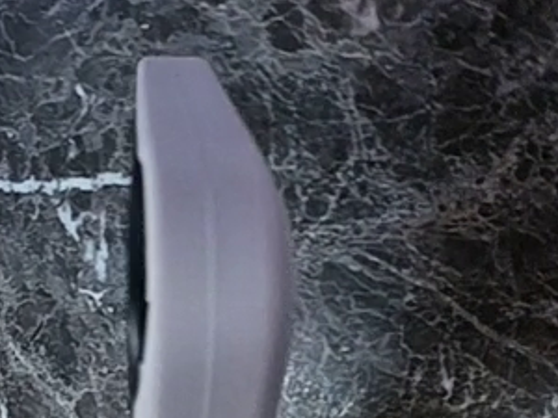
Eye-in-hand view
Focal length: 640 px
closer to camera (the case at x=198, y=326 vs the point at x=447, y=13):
case at x=198, y=326
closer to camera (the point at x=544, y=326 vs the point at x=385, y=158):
point at x=544, y=326
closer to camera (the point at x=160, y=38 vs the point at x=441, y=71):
point at x=441, y=71
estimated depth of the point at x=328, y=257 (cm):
18.4
